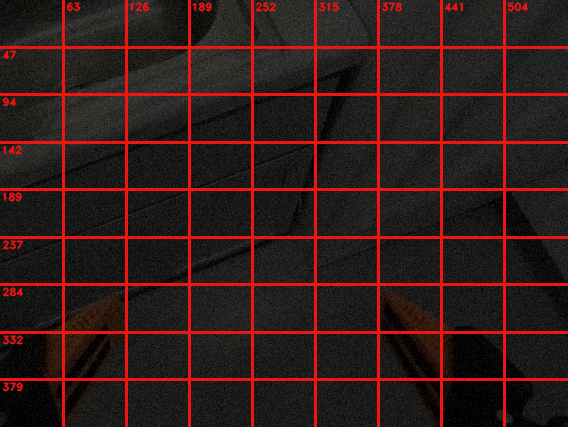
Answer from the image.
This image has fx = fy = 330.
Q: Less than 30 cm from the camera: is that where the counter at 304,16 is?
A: nope
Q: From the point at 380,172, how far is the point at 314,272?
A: roughly 77.3 cm
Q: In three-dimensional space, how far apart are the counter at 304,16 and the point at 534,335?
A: roughly 132.7 cm
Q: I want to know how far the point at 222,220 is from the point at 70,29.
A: roughly 49.6 cm
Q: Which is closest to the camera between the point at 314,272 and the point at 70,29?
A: the point at 70,29
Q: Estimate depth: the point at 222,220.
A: roughly 75.7 cm
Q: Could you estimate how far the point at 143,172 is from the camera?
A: roughly 42.1 cm
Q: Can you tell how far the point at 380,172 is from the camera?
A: roughly 47.4 cm
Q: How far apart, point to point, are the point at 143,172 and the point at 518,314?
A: roughly 133.6 cm
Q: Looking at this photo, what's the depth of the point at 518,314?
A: roughly 120.9 cm
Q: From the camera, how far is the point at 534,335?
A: roughly 119.0 cm
